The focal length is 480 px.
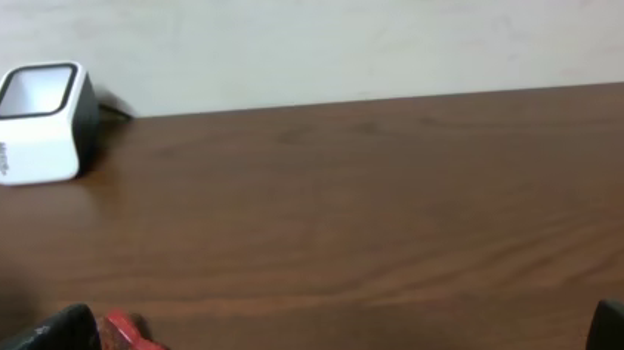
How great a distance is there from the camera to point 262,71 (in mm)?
576

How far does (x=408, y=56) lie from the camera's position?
570 millimetres

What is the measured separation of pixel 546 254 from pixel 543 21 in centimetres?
33.8

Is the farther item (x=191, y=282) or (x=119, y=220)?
(x=119, y=220)

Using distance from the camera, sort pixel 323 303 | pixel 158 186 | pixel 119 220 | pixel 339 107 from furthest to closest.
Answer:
pixel 339 107 → pixel 158 186 → pixel 119 220 → pixel 323 303

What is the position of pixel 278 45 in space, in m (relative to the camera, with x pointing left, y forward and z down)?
(0.038, 0.561, -0.151)

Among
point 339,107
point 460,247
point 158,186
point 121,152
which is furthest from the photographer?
point 339,107

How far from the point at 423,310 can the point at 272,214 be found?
0.16 meters

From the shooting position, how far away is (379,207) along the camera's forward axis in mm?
405

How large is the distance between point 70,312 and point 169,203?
1.177 ft

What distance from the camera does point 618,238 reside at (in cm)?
34.4

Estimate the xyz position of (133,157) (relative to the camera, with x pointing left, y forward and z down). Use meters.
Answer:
(0.187, 0.516, -0.019)

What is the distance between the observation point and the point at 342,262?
35.0cm

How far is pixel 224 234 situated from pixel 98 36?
0.31 m

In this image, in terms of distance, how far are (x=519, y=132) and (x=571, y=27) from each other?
168 mm

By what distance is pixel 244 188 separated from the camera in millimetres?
447

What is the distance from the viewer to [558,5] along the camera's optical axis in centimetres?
54.2

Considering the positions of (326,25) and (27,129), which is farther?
(326,25)

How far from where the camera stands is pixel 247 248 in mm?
373

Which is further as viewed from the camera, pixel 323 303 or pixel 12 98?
pixel 12 98

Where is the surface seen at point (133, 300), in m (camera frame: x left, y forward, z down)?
(0.122, 0.335, 0.086)

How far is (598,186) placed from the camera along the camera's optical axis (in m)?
0.40

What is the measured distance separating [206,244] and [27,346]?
12.27 inches
